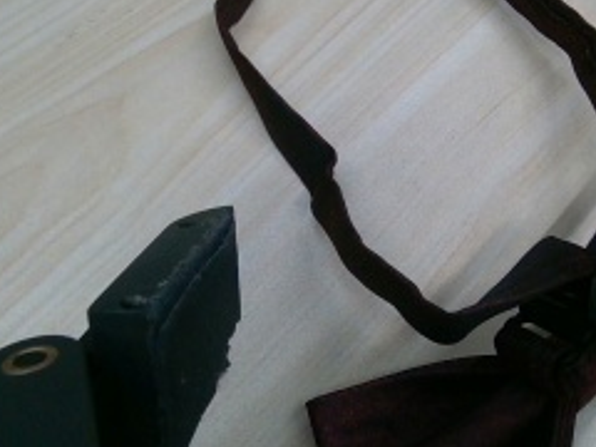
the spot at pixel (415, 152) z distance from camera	6.1 inches
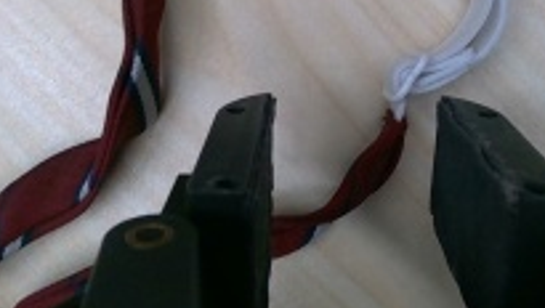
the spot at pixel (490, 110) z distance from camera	3.5 inches
